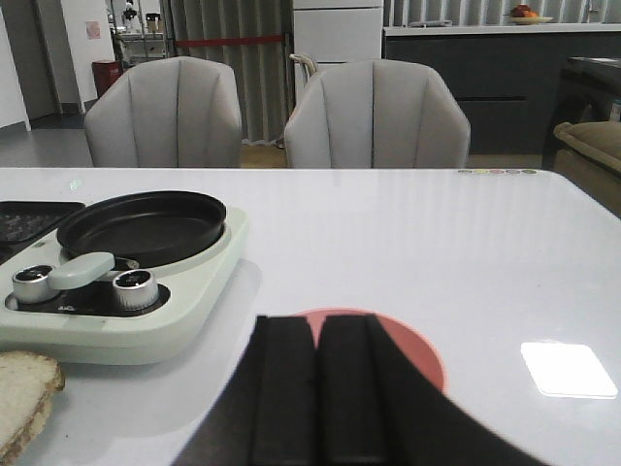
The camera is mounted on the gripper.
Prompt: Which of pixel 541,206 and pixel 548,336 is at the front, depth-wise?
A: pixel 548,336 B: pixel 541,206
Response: A: pixel 548,336

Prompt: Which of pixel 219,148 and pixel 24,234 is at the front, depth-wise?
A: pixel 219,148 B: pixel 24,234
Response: B: pixel 24,234

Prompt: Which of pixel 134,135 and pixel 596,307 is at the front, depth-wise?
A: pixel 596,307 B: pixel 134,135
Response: A: pixel 596,307

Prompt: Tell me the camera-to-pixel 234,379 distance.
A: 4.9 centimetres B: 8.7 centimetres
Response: B: 8.7 centimetres

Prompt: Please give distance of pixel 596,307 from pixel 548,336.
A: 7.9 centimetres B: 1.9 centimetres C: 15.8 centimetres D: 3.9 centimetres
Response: A: 7.9 centimetres

